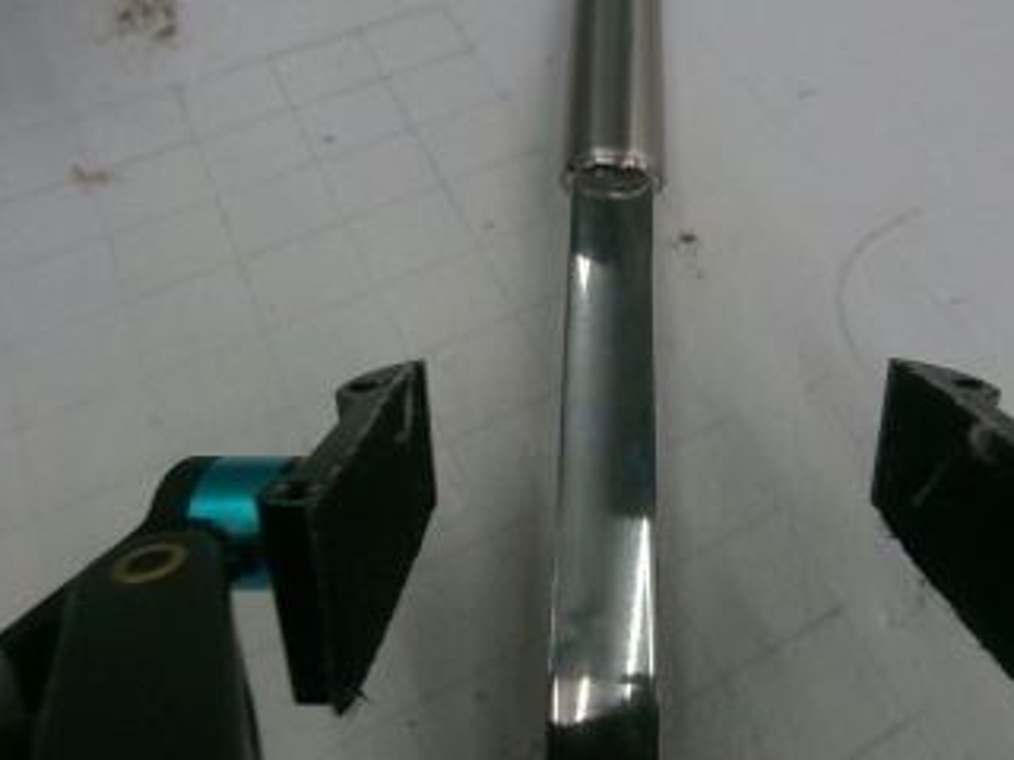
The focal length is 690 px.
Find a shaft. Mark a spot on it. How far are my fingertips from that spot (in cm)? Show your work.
Where the fingertips would meet: at (636, 419), depth ≈ 11.2 cm
Shaft: at (603, 394), depth ≈ 12.0 cm
Ahead = object depth - fingertip depth = 12.0 - 11.2 = 0.8 cm
Right of the fingertips ≈ -0.5 cm
Down from the fingertips ≈ -0.4 cm
Distance = √(ahead² + right² + down²) = √(0.8² + (-0.5)² + (-0.4)²) = 1.0 cm
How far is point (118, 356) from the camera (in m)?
0.138
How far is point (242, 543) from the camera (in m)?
0.070
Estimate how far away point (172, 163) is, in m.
0.161
